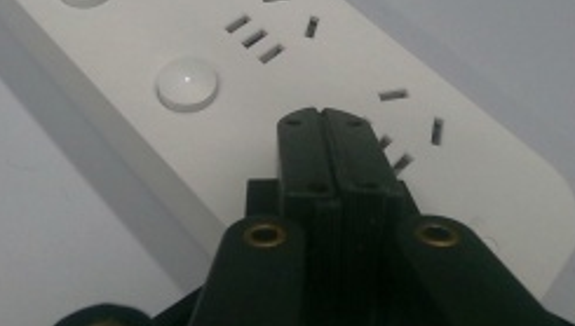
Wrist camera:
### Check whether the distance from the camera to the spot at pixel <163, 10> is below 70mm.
no

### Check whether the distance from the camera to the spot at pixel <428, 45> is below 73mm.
no

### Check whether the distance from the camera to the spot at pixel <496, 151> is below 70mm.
no

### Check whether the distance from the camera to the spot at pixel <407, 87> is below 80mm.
no

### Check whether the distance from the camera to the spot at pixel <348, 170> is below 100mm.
yes

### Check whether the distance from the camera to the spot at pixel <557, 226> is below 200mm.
yes

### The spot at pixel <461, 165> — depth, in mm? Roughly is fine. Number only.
118

